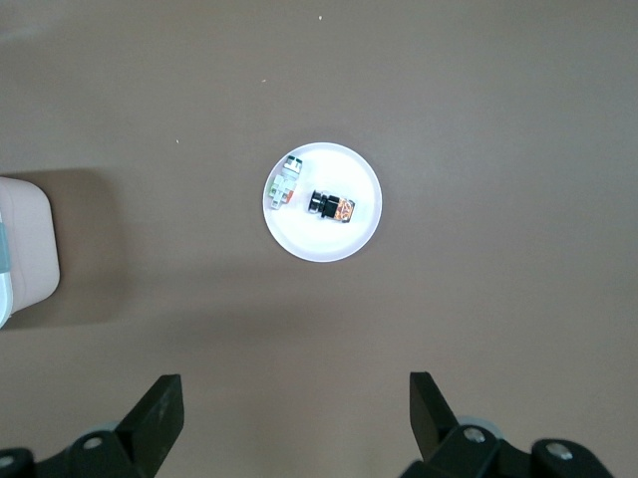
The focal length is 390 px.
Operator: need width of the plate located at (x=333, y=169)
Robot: Best guess: 18.4cm.
